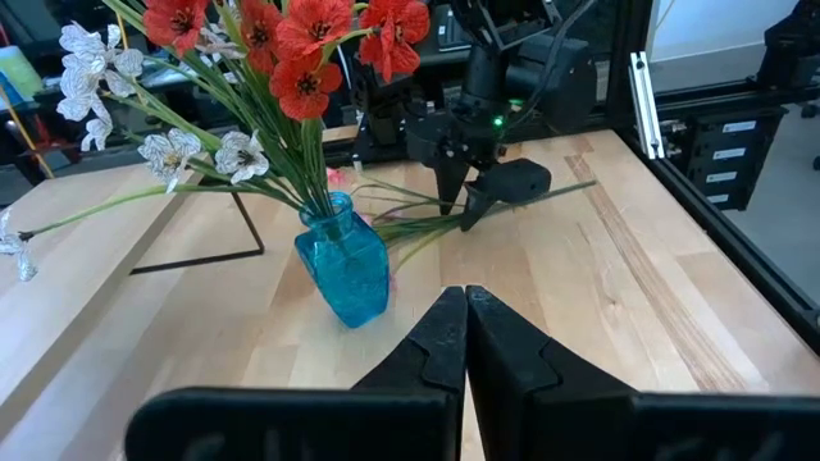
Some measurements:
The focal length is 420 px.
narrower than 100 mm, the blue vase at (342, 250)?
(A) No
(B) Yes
B
